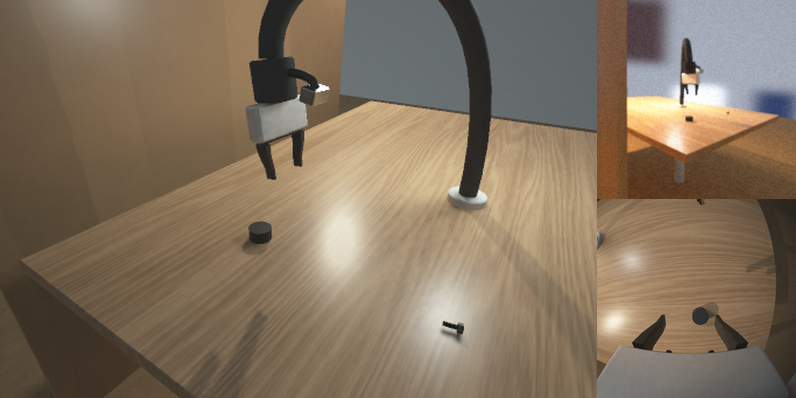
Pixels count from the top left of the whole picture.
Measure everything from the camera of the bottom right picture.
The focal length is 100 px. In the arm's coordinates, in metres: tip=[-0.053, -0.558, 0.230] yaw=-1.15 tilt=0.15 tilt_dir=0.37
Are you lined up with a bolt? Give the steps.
Bolt: at (699, 201)
Spot straight below the gripper: (689, 300)
Offset right in the image: about 0.033 m
Offset up in the image: about 0.337 m
Image right, in the arm's axes = (cos(yaw), sin(yaw)) = (cos(-1.15), sin(-1.15)) = (0.408, -0.913)
Image up, in the arm's axes = (-sin(yaw), cos(yaw)) = (0.913, 0.408)
Move = offset right * image right + offset up * image up = 0.033 * (0.408, -0.913) + 0.337 * (0.913, 0.408) = (0.321, 0.107) m
New position = tip + move = (-0.053, -0.558) + (0.321, 0.107) = (0.268, -0.451) m
Distance to move = sqrt(0.321^2 + 0.107^2) = 0.338 m
Lined up (within 0.02 m)? 0.338 >= 0.02, so no
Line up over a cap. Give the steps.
Cap: at (700, 316)
Spot straight below the gripper: (689, 300)
Offset right in the image: about 0.029 m
Offset up in the image: about -0.037 m
Image right, in the arm's axes = (cos(yaw), sin(yaw)) = (cos(-1.15), sin(-1.15)) = (0.408, -0.913)
Image up, in the arm's axes = (-sin(yaw), cos(yaw)) = (0.913, 0.408)
Move = offset right * image right + offset up * image up = 0.029 * (0.408, -0.913) + (-0.037) * (0.913, 0.408) = (-0.022, -0.042) m
New position = tip + move = (-0.053, -0.558) + (-0.022, -0.042) = (-0.075, -0.600) m
Distance to move = sqrt((-0.022)^2 + (-0.042)^2) = 0.047 m
Lined up to begin with (within 0.02 m)? 0.047 >= 0.02, so no
